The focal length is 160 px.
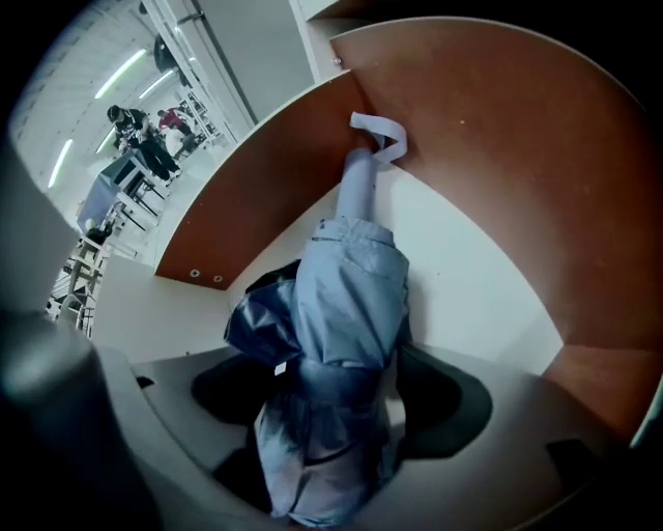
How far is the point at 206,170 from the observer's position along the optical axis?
45.95 inches

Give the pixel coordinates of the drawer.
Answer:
(486, 167)

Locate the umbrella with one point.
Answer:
(347,291)
